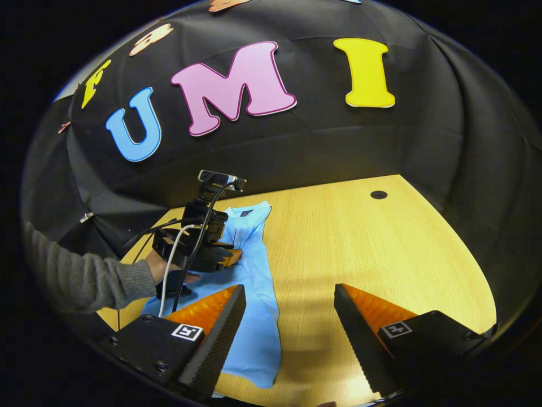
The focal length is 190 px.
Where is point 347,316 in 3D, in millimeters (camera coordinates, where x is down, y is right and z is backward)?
(90, 52, -95)

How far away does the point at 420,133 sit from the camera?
0.405 m

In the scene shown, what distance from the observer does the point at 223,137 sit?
54.9 cm

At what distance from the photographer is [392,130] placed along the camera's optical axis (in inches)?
17.34

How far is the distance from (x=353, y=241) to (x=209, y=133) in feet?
1.810

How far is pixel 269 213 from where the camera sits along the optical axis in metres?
0.544

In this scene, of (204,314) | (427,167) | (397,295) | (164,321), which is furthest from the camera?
(427,167)

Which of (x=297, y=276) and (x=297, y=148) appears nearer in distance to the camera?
(x=297, y=276)

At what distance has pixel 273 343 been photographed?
185 millimetres

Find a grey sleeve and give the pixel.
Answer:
(89, 279)

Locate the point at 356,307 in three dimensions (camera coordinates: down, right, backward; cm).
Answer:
(8.0, 5.6, -9.4)

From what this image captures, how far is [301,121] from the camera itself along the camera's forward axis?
19.14 inches

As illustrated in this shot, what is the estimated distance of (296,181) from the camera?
2.096ft

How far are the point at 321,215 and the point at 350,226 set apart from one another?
3.65 inches

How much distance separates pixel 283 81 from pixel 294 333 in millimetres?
641

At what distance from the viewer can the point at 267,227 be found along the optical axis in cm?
47.8

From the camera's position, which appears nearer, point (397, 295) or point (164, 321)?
point (164, 321)

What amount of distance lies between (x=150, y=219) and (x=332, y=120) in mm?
1021
